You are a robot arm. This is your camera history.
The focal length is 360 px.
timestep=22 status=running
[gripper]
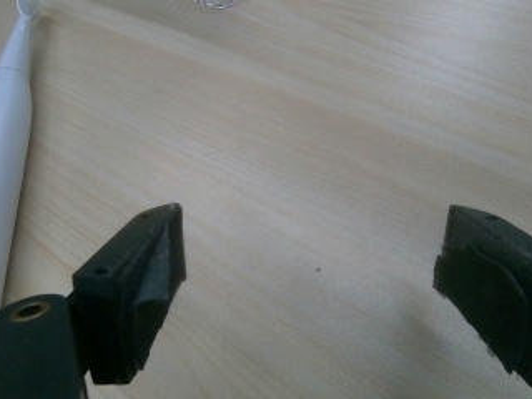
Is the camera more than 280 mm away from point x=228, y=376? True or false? False.
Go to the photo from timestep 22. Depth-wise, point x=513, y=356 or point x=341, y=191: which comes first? point x=513, y=356
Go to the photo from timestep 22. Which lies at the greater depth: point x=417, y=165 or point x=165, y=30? point x=165, y=30
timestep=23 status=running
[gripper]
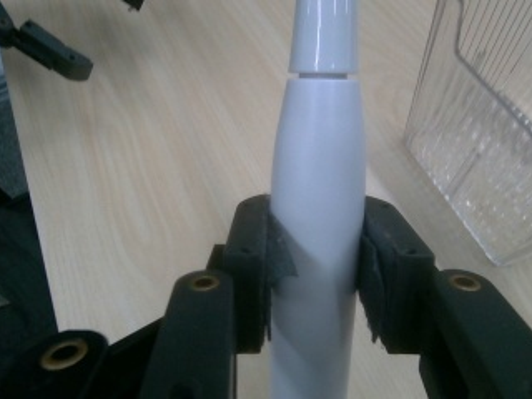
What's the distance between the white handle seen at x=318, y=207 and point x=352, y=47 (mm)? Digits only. 35
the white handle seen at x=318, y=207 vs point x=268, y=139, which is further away point x=268, y=139
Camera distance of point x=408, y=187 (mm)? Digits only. 216
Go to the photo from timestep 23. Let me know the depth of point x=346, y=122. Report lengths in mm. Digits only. 75
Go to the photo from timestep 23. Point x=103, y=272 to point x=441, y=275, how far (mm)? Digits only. 202
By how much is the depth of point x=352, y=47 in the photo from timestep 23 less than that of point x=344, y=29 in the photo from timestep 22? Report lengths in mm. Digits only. 116
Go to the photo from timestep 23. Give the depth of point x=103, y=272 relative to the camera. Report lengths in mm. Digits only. 220
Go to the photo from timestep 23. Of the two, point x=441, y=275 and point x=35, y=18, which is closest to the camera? point x=441, y=275
